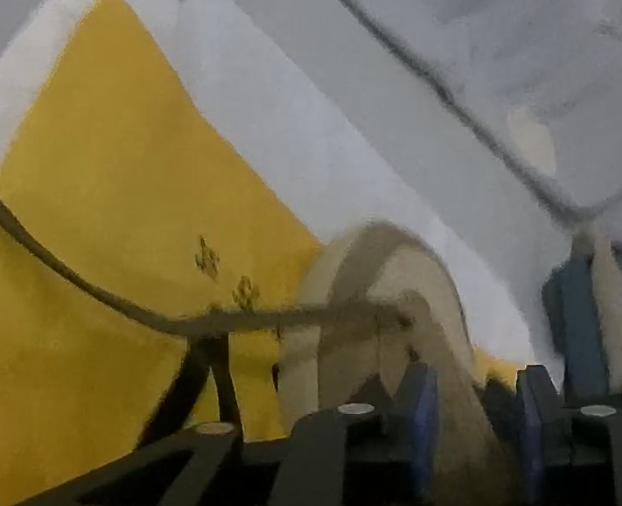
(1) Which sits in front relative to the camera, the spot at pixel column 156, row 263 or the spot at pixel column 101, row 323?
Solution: Between the spot at pixel column 156, row 263 and the spot at pixel column 101, row 323, the lens is nearest to the spot at pixel column 101, row 323.
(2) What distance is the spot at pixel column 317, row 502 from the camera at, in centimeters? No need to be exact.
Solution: The estimated depth of the spot at pixel column 317, row 502 from the camera is 8 centimetres.
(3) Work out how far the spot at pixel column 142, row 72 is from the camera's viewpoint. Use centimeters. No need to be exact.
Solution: From the viewpoint of this photo, the spot at pixel column 142, row 72 is 22 centimetres away.
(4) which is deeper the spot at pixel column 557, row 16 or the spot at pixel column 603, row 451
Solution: In terms of distance to the camera, between the spot at pixel column 557, row 16 and the spot at pixel column 603, row 451 the larger belongs to the spot at pixel column 557, row 16.
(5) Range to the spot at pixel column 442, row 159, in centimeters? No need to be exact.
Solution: The distance between the camera and the spot at pixel column 442, row 159 comes out to 53 centimetres.
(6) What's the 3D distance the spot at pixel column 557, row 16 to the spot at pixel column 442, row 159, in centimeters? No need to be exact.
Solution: The estimated distance from the spot at pixel column 442, row 159 to the spot at pixel column 557, row 16 is 43 centimetres.
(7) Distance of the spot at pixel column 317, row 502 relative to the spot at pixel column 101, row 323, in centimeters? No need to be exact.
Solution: The 3D distance between the spot at pixel column 101, row 323 and the spot at pixel column 317, row 502 comes to 11 centimetres.
